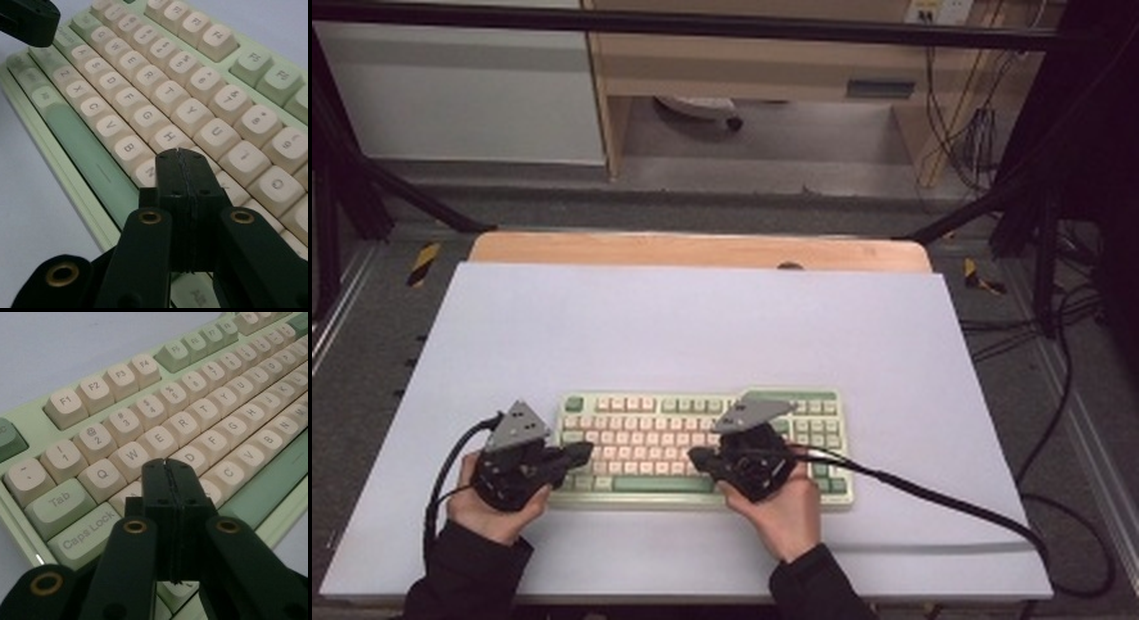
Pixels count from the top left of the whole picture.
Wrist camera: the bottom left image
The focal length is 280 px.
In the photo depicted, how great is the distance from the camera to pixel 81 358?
22.6cm

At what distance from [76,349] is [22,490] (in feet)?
0.52

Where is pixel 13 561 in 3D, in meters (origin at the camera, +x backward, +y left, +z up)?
(-0.132, 0.069, -0.047)

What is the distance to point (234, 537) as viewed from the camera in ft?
0.22

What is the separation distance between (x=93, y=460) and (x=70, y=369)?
114mm

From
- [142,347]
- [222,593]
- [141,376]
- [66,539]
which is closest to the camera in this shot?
[222,593]

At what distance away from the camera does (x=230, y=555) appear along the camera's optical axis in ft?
0.20

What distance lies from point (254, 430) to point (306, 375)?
7.5cm

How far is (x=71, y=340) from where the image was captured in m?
0.24

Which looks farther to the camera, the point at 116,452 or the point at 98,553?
the point at 116,452

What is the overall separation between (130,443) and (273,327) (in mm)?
180

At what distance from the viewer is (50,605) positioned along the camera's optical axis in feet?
0.17

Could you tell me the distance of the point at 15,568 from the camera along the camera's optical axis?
130 millimetres

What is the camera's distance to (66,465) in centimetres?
12.8

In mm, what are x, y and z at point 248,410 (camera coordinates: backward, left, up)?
(-175, -57, 34)

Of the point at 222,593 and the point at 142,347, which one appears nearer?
the point at 222,593

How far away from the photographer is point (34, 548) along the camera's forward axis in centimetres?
11.3

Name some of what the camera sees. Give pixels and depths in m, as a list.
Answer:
- keyboard (132, 428): 0.148 m
